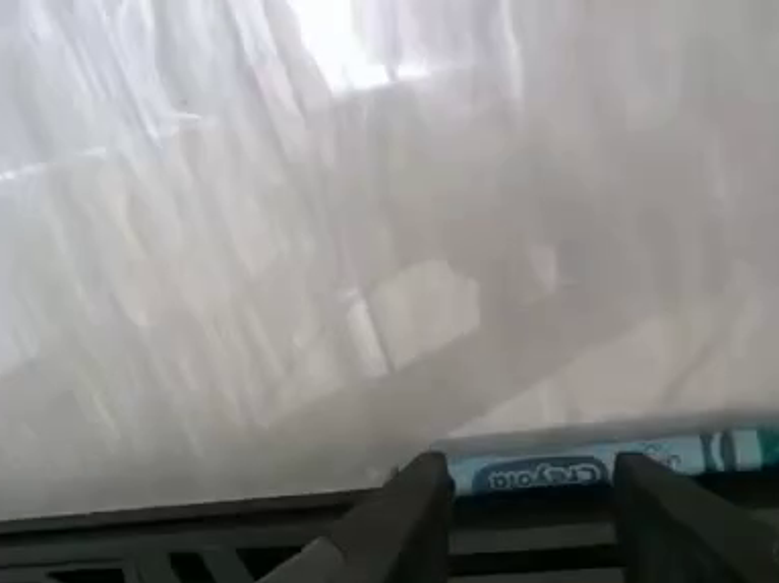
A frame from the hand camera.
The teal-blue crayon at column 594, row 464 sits 1.1 cm from the gripper's fingertips.
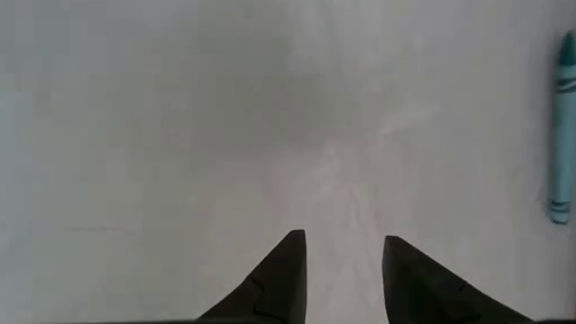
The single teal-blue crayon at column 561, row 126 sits 13.3 cm from the gripper's fingertips.
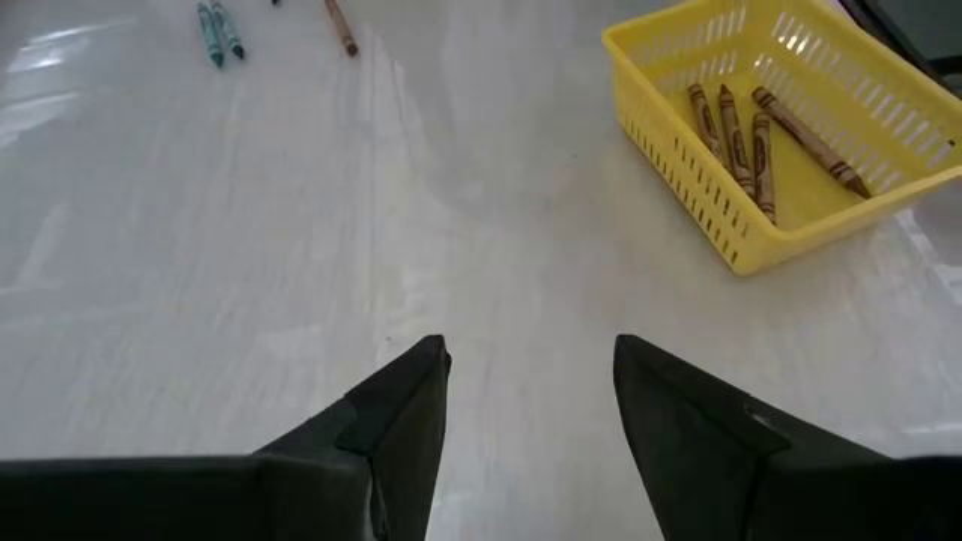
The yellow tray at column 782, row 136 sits 25.7 cm from the gripper's fingertips.
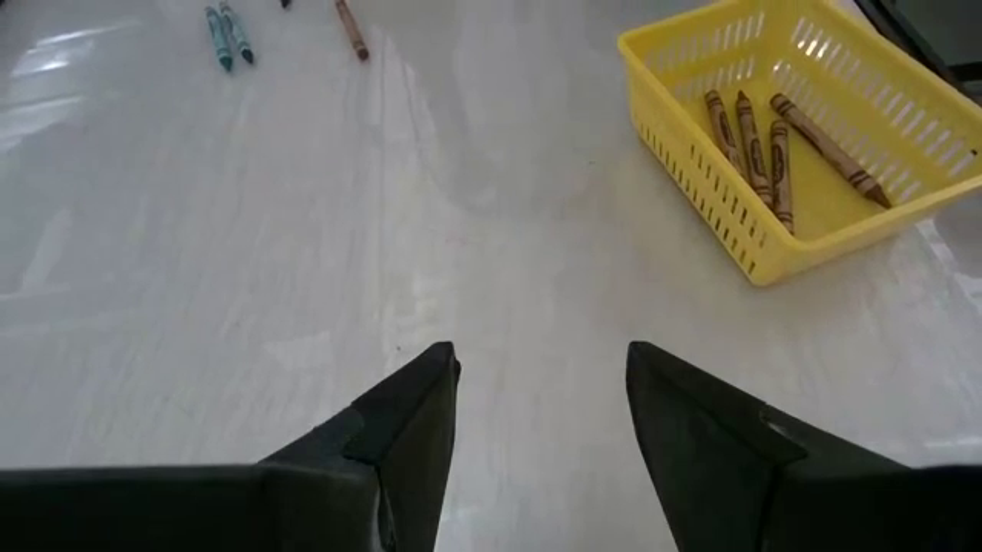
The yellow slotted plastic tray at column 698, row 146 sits 16.4 cm from the gripper's fingertips.
